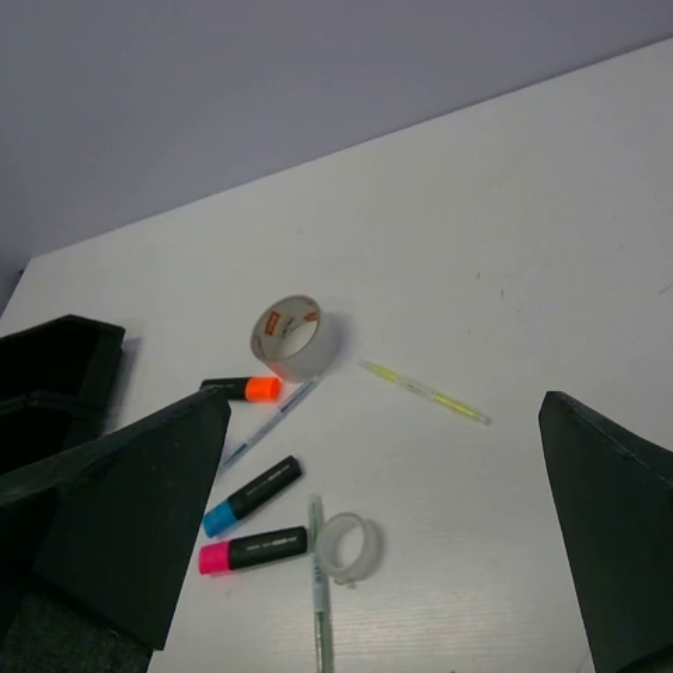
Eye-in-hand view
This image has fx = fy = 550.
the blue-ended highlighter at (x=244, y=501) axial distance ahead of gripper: 12.9 cm.
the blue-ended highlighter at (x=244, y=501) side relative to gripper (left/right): Left.
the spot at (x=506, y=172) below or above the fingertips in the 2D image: Above.
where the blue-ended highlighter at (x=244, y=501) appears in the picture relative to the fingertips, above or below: Below.
